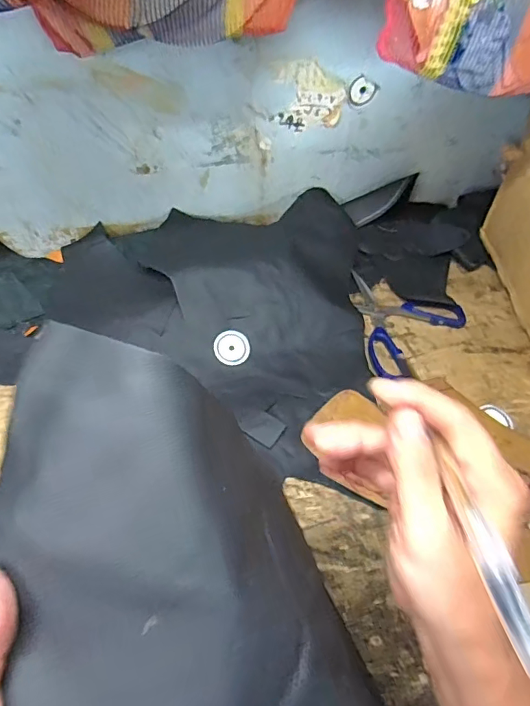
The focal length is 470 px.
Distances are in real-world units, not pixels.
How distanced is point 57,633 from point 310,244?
0.518m

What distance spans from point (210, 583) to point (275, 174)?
1.811 ft

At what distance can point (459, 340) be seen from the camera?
60.3cm

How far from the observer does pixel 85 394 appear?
0.605ft

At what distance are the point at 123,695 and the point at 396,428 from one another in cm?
15.1

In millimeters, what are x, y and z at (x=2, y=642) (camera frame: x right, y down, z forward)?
(-96, 106, 161)

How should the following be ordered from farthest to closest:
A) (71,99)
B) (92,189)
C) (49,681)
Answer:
(92,189) > (71,99) > (49,681)

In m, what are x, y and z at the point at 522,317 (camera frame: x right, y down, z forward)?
(0.321, -0.044, 0.625)

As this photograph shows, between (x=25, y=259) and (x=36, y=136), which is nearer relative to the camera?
(x=36, y=136)

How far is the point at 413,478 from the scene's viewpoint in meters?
0.207

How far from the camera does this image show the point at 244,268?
21.91 inches

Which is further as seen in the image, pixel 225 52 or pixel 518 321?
pixel 518 321

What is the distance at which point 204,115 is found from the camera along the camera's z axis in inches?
21.40

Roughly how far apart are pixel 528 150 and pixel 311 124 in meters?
0.253

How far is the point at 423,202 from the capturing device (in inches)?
27.75

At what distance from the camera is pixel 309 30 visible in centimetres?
50.4

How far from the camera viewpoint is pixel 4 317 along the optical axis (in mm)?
520

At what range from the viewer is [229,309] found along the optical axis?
540 mm

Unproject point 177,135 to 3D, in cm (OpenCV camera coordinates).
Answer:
(-10.3, -25.3, 55.1)

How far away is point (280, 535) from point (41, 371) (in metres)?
0.136

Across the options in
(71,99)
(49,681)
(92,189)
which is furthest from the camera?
(92,189)

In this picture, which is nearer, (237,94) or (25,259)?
(237,94)

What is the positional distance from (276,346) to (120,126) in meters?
0.301
